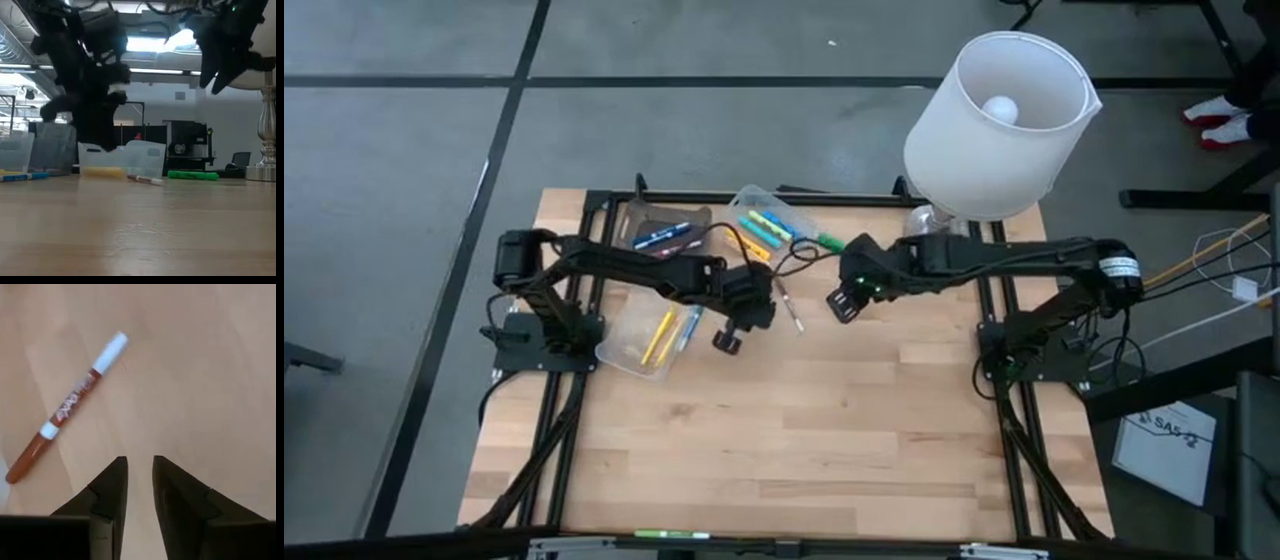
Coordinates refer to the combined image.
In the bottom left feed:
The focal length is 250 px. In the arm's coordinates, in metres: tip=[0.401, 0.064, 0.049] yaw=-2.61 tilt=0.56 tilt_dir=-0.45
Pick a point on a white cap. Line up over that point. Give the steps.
White cap: at (110, 353)
Going straight down, the gripper lands at: (156, 462)
Offset right in the picture ≈ -0.030 m
Offset up in the picture ≈ 0.076 m
Picture right, in the arm's axes = (cos(yaw), sin(yaw)) = (cos(-2.61), sin(-2.61)) = (-0.862, -0.507)
Picture up, in the arm's axes = (-sin(yaw), cos(yaw)) = (0.507, -0.862)
Move = offset right × picture right + offset up × picture up = -0.030 × (-0.862, -0.507) + 0.076 × (0.507, -0.862) = (0.064, -0.050) m
Goal = tip + move = (0.401, 0.064) + (0.064, -0.050) = (0.465, 0.014) m
Distance to move = √(0.064² + (-0.050)²) = 0.081 m
Lined up already (within 0.02 m)? 0.081 ≥ 0.02, so no
